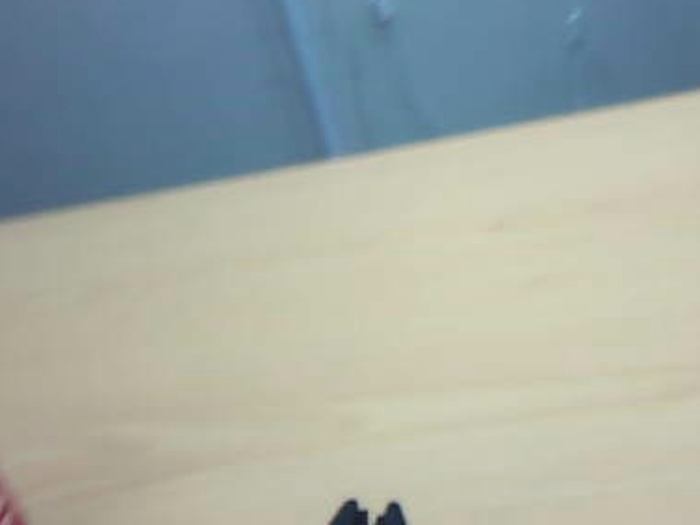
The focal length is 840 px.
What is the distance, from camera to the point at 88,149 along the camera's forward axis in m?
2.148

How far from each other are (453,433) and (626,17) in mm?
1556

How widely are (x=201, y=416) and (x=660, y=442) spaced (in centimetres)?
23.6

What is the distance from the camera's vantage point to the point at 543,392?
38.8 centimetres

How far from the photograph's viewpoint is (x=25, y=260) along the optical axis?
747 millimetres

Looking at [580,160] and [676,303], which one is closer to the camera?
[676,303]

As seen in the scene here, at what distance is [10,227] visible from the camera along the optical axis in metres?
0.846

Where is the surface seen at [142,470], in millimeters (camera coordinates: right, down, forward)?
(-99, 100, 433)

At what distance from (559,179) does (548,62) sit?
4.277 feet

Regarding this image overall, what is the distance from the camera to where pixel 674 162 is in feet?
1.840

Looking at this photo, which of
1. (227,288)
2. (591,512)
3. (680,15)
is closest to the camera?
(591,512)

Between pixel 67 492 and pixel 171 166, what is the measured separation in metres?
1.755

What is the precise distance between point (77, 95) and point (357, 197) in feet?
5.223

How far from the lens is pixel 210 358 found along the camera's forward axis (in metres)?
0.511

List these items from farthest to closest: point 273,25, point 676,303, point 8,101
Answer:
point 8,101 → point 273,25 → point 676,303

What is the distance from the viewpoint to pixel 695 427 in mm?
338

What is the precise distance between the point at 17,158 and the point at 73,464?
1901 millimetres

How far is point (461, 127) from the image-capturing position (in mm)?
1925

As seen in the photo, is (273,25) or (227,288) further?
(273,25)

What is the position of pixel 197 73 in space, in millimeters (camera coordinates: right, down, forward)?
(-351, -441, 1998)

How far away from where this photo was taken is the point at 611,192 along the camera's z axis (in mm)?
548

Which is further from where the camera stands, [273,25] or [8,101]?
[8,101]

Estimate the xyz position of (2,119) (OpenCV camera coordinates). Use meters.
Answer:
(-0.831, -0.349, 2.152)
